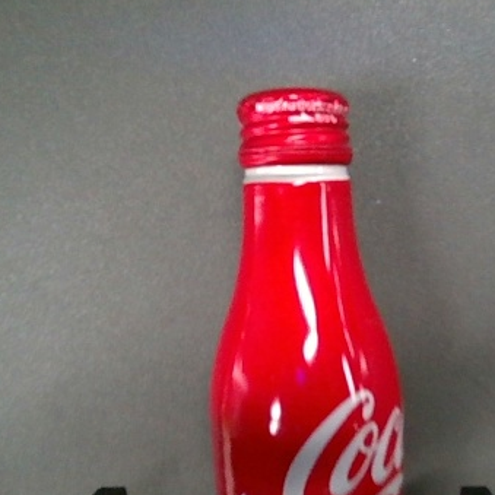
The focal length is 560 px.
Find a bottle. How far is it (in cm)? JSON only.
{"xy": [305, 399], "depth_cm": 12.6}
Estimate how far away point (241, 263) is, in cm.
13.9
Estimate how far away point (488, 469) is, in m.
0.182
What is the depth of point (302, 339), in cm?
12.8
